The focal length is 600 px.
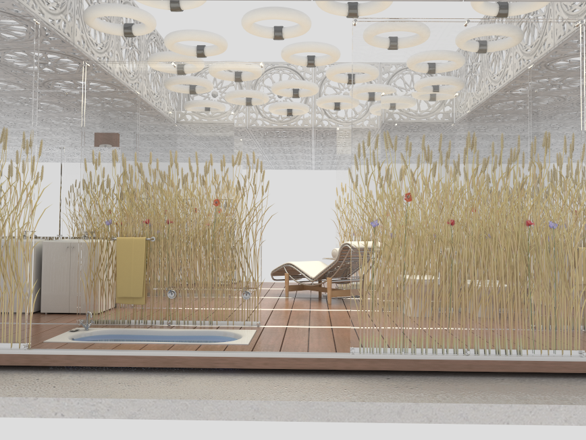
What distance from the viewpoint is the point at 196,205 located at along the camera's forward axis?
19.4 feet

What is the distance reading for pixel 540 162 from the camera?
457 cm

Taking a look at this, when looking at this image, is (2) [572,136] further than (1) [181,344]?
No

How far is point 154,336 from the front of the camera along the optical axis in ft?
18.3

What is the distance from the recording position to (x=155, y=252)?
592 centimetres

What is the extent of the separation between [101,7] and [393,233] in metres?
3.56

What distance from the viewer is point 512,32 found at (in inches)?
181

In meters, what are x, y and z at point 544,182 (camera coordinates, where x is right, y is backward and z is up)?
(1.94, -4.56, 0.29)

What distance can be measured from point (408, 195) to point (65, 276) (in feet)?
13.2

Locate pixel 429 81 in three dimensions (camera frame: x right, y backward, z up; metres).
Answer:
(1.06, -4.61, 1.08)

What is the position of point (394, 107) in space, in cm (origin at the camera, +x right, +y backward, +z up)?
(79, -461, 88)

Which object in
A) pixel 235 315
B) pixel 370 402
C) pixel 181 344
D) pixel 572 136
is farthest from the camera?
pixel 235 315

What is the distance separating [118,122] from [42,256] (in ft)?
6.05

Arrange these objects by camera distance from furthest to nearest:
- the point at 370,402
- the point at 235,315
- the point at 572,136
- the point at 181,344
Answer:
the point at 235,315, the point at 181,344, the point at 572,136, the point at 370,402

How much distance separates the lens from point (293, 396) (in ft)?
13.3

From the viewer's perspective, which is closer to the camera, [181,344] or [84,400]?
[84,400]

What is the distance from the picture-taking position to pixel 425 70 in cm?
461

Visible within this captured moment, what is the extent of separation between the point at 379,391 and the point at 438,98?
2.24m

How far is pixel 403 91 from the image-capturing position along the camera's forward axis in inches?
182

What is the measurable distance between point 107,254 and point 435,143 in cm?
335

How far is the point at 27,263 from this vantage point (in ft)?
15.4

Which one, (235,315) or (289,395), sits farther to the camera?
(235,315)

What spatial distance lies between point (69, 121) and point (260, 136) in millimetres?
2747
